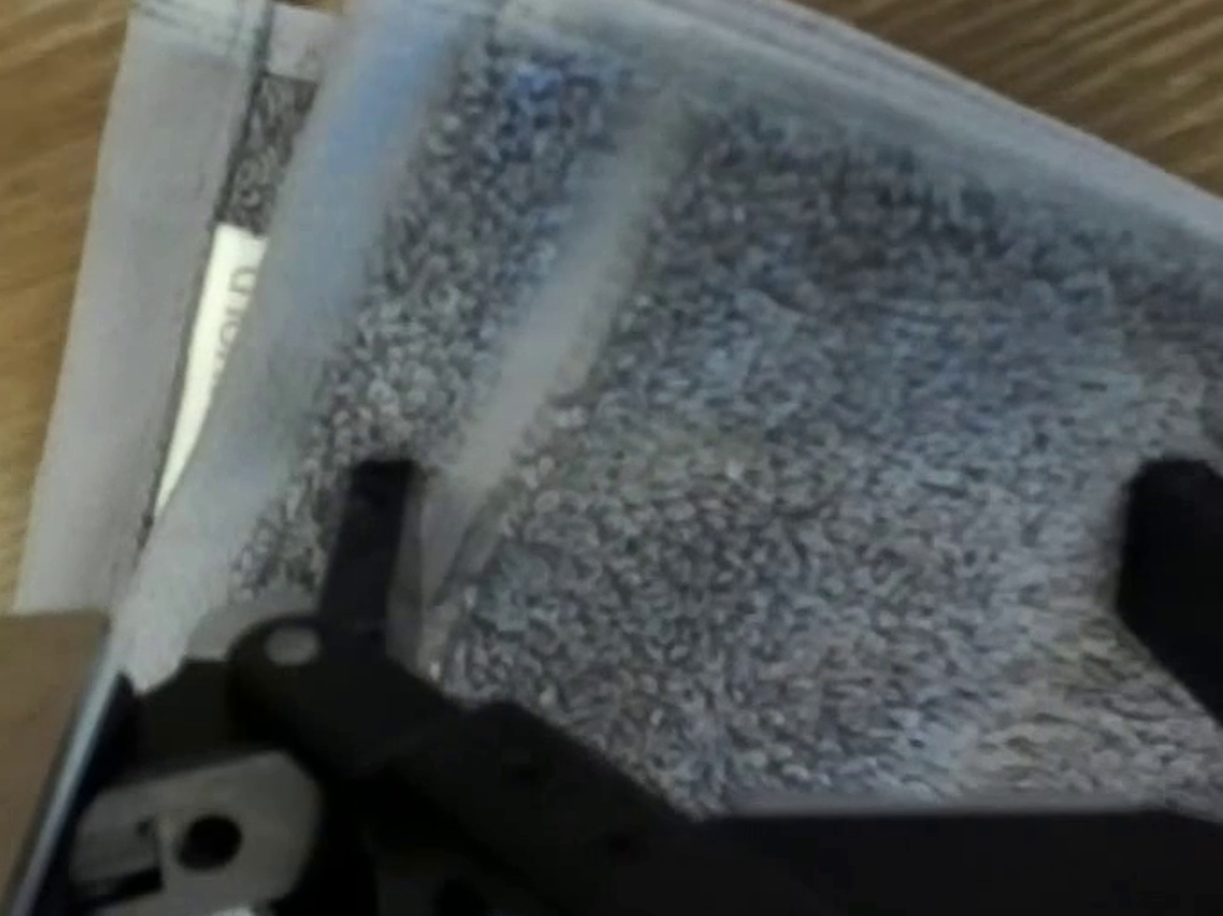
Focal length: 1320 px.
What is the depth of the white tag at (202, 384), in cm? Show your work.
True size ≈ 3.1 cm
Edge pixels: (181, 468), (241, 230)
Apparent size = √((241 − 181)² + (468 − 230)²) = 245 px
Depth = focal length × true size ÷ apparent size = 1320 × 3.1 ÷ 245 = 16.7 cm
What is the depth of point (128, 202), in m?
0.158
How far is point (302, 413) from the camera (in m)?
0.161
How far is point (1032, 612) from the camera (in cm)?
16.9
